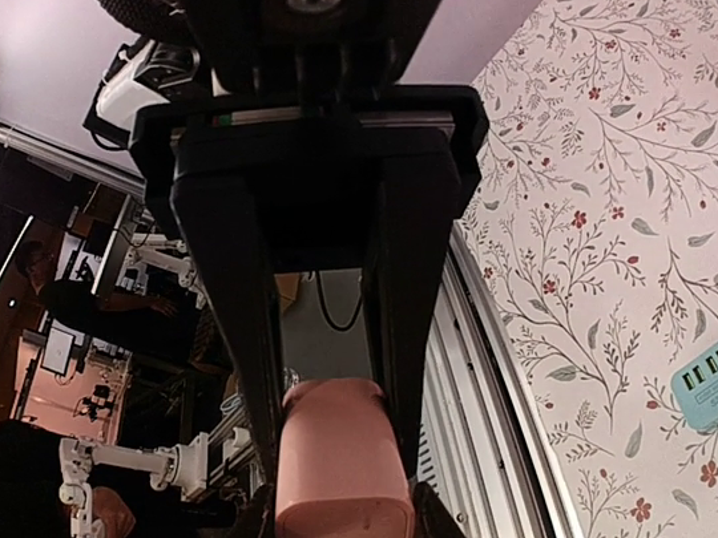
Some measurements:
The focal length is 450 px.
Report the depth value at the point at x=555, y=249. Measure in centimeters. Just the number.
45.0
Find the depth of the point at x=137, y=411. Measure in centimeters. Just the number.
333.3
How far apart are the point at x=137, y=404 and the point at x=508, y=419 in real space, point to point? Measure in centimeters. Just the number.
366.7
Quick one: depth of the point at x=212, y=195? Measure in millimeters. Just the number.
106
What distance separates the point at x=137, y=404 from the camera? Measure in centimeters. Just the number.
335.0
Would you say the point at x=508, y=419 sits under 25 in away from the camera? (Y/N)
Y.
